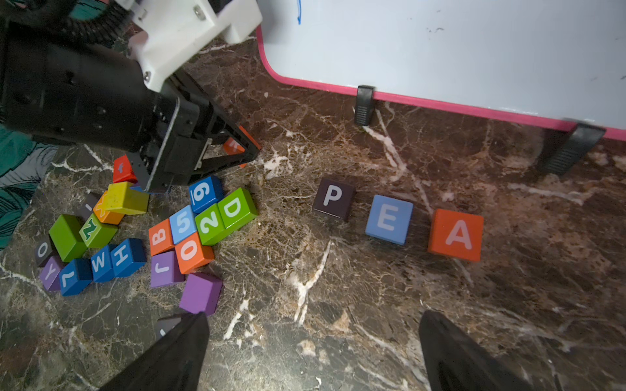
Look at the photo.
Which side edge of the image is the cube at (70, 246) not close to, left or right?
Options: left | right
right
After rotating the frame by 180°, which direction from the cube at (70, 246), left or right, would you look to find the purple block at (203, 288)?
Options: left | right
left
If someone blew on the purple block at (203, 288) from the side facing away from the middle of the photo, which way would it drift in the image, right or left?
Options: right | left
right
